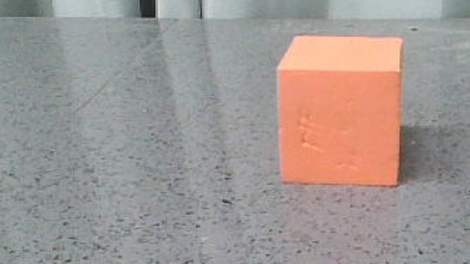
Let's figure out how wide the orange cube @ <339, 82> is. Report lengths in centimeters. I'd estimate 5.9 centimeters.
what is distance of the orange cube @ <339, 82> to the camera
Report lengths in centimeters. That's 33.1 centimeters.
